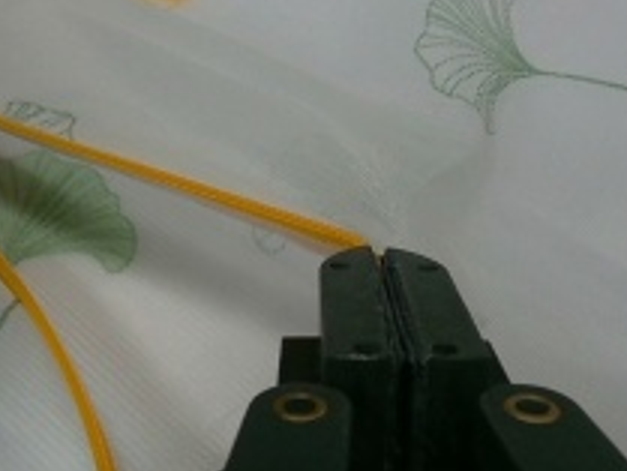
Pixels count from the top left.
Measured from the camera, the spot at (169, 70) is 17.5 centimeters away.
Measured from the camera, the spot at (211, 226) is 14.7 centimeters away.
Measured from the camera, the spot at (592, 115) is 15.8 centimeters away.
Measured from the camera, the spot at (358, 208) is 14.7 centimeters away.
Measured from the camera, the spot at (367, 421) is 7.8 centimeters away.
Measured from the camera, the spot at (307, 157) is 15.6 centimeters away.
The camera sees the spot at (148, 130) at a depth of 16.4 centimeters.
